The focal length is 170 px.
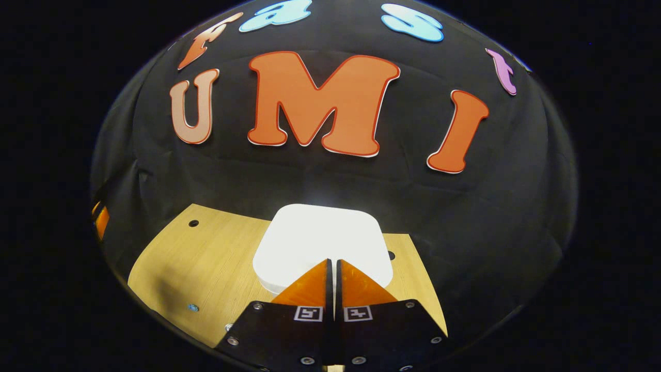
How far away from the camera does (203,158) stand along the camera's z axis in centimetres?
43.9

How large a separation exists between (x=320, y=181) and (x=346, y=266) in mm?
371

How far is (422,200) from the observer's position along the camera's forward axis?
0.508 metres

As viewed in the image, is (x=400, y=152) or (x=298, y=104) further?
(x=400, y=152)

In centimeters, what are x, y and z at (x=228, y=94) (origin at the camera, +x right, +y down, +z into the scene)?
(-27.6, -28.9, 30.5)

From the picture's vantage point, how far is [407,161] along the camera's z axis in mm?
424

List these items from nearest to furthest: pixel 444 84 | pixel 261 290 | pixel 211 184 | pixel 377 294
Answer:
1. pixel 377 294
2. pixel 444 84
3. pixel 261 290
4. pixel 211 184

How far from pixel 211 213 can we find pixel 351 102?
0.765 m

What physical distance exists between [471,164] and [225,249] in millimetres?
911

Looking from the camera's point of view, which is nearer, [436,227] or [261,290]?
[261,290]

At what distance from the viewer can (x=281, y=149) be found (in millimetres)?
417

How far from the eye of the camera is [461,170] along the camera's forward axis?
0.414 m

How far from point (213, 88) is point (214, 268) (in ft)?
2.050

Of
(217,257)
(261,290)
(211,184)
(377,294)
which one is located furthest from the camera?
(211,184)

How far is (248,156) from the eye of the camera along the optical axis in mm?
435

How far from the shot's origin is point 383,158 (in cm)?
42.4

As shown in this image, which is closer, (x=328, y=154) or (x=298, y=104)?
(x=298, y=104)

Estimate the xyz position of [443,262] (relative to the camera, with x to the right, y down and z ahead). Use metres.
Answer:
(0.519, 0.379, 0.572)

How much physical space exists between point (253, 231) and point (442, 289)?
98.2 centimetres

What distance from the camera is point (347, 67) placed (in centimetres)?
27.4

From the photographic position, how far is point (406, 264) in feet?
1.675

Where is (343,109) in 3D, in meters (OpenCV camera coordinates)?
(0.028, -0.212, 0.342)

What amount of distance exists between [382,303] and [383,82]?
43.0 cm
